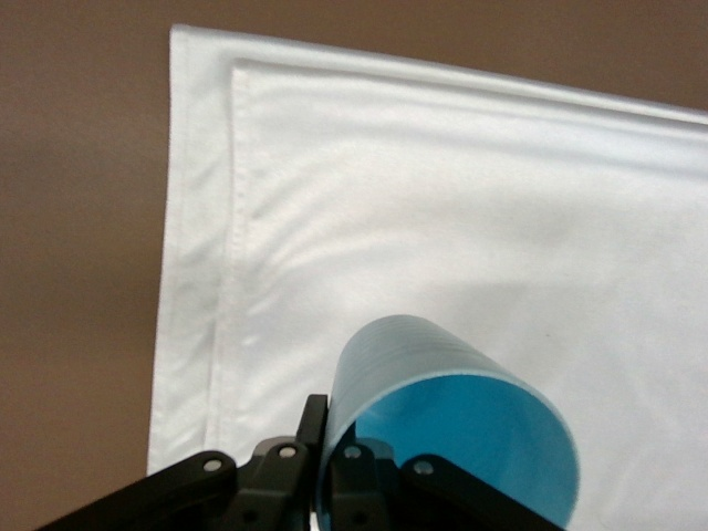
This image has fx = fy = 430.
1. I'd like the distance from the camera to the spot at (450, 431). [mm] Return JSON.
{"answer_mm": 190}
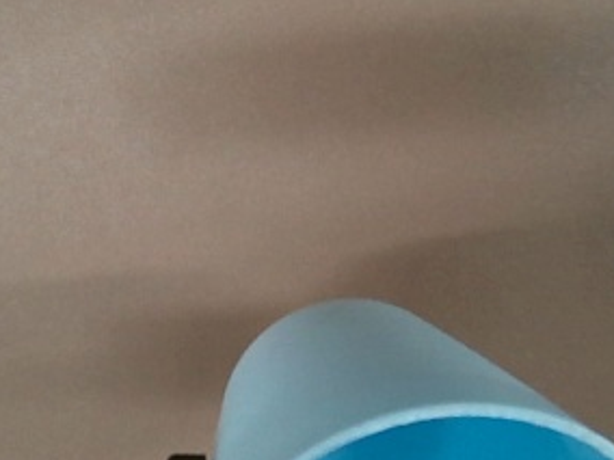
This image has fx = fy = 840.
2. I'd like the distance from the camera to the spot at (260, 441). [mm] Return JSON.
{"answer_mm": 134}
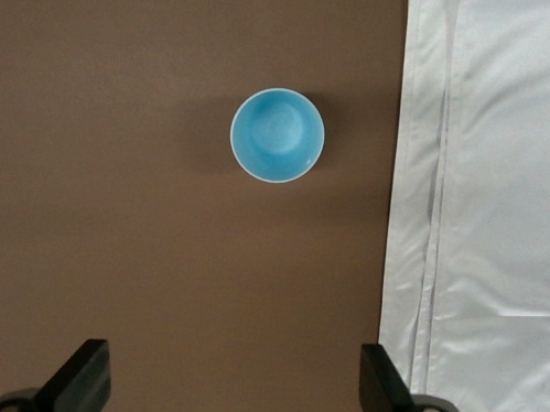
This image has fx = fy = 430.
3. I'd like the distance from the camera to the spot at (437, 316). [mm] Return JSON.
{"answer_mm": 476}
